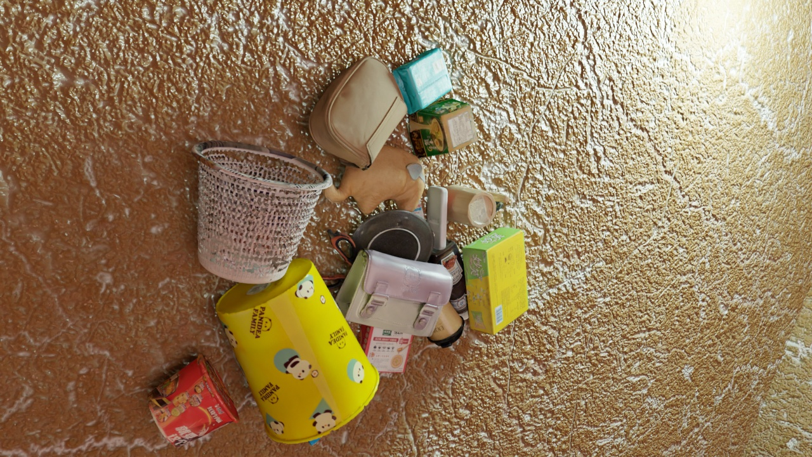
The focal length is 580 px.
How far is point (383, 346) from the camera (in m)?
1.231
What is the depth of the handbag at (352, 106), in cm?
108.3
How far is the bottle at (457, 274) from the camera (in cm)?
132.5
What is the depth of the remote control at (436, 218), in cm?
126.0
